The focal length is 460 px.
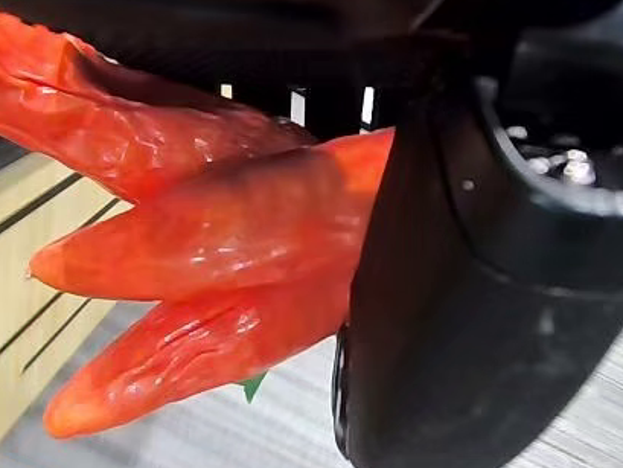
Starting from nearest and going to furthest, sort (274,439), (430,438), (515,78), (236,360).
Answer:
(515,78) → (430,438) → (236,360) → (274,439)

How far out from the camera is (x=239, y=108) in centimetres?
9.4

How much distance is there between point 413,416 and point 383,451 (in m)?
0.012

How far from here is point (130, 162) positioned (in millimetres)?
88

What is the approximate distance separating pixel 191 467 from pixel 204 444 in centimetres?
4.5

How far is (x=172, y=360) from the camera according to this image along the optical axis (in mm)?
95

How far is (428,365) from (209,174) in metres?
0.053

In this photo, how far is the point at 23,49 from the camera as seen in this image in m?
0.080

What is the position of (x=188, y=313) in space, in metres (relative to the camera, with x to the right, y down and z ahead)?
(-0.025, 0.016, 0.096)

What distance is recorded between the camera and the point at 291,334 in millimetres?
98

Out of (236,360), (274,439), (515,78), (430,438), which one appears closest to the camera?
(515,78)

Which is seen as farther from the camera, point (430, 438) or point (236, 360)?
point (236, 360)

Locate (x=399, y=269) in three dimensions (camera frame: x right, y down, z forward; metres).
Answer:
(0.012, 0.005, 0.061)

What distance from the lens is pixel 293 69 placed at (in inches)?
2.70

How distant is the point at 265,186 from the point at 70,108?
1.51 inches

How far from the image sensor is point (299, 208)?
87 mm

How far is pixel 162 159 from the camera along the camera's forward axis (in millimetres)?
88

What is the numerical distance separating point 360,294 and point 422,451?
2.5 cm

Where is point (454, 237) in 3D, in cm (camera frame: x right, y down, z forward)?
(1.6, 0.0, 5.2)

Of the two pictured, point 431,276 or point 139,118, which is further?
point 139,118

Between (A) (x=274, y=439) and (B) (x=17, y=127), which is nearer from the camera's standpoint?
(B) (x=17, y=127)

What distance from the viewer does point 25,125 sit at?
0.274 ft
